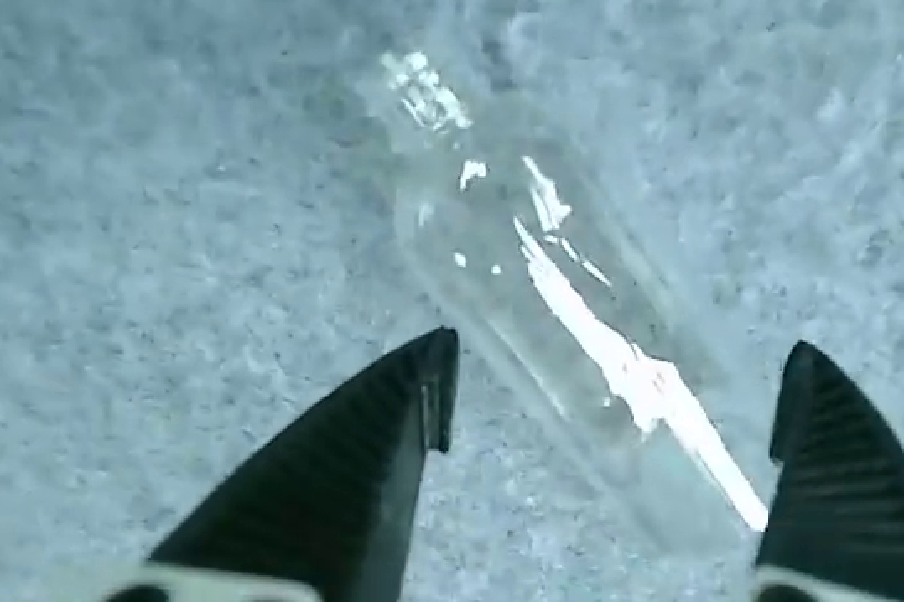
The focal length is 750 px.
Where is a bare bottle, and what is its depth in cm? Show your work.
Pixel: (550, 294)
Endpoints: (484, 358), (636, 246)
Size in pixels = √((636 − 484)² + (358 − 246)²) = 189 px
Actual size ≈ 4.4 cm
Distance = focal length × actual size ÷ size in pixels = 750 × 4.4 ÷ 189 = 17.5 cm
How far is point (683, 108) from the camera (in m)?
0.148
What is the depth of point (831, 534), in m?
0.082
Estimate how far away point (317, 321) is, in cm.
16.6
